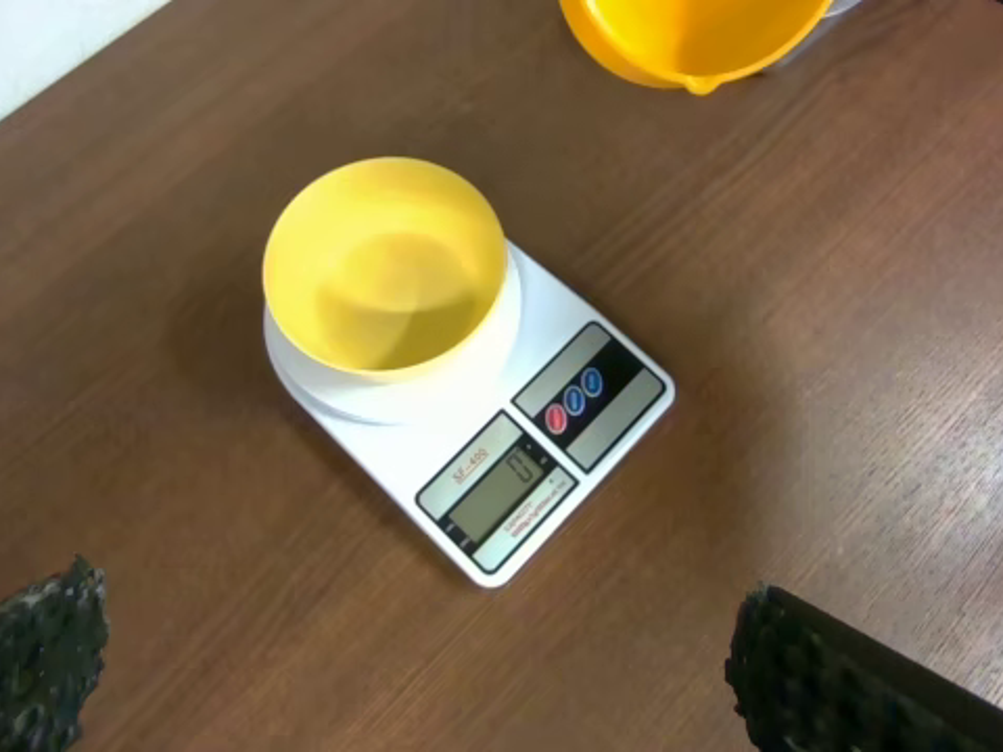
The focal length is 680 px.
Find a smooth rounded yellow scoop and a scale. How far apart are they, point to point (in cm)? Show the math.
Smooth rounded yellow scoop: pixel (383, 270), depth ≈ 37.6 cm
Scale: pixel (485, 441), depth ≈ 35.6 cm
Offset across the image ≈ 10.8 cm
Depth offset = 37.6 − 35.6 = 2.0 cm
Total distance = √(offset across the image² + depth offset²) = √(10.8² + 2.0²) = 11.0 cm
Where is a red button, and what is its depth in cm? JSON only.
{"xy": [556, 418], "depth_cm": 36.1}
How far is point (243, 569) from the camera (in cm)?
36.3
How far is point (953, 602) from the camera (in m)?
0.331
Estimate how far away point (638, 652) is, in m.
0.333
